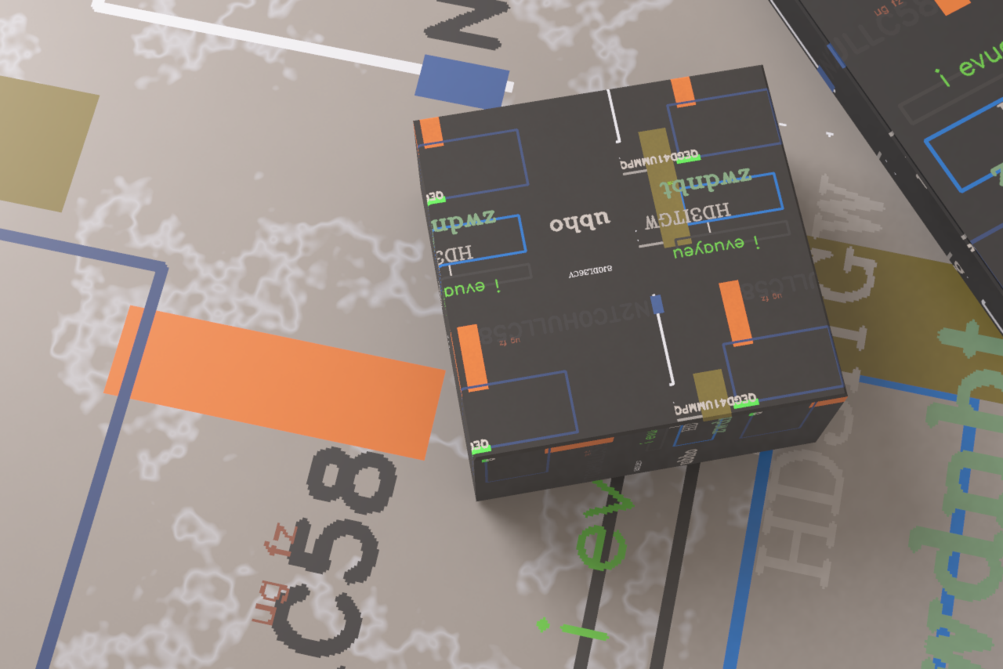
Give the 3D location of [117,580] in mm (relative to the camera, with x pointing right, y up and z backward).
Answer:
(-108, -70, -465)

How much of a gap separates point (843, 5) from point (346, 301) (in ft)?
0.580

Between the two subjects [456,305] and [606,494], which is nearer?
[456,305]

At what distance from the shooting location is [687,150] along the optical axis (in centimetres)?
45.5

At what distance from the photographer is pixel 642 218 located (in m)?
0.448

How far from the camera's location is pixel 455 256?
0.445 metres

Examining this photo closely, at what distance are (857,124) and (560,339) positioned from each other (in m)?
0.136

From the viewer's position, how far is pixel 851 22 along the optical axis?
503 mm

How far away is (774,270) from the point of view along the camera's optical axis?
444 millimetres

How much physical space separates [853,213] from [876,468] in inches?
3.13

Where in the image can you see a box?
(625, 282)

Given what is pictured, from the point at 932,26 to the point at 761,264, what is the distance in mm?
113

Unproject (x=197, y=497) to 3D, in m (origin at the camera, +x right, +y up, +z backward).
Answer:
(-0.087, -0.047, -0.473)

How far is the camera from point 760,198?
1.477 ft

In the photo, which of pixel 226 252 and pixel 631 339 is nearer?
pixel 631 339

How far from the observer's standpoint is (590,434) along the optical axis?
0.429m

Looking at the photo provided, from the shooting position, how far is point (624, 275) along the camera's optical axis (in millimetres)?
443

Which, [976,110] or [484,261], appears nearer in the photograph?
[484,261]
